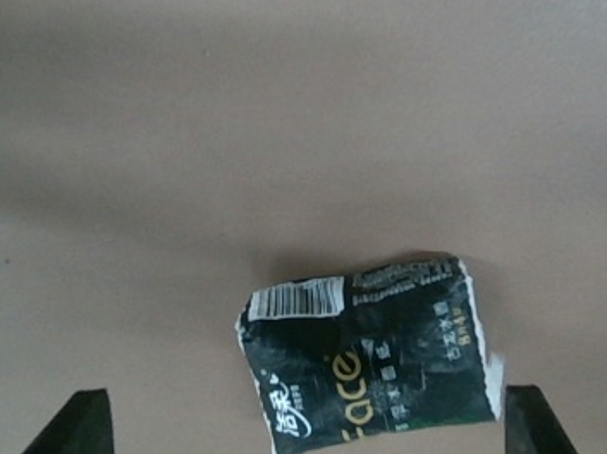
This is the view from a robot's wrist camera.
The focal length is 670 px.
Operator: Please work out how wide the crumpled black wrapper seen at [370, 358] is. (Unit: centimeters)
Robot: 4.9 centimeters.
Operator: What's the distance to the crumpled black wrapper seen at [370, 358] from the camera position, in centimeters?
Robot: 19.3 centimeters.
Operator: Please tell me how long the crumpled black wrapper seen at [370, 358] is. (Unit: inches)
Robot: 2.7 inches.
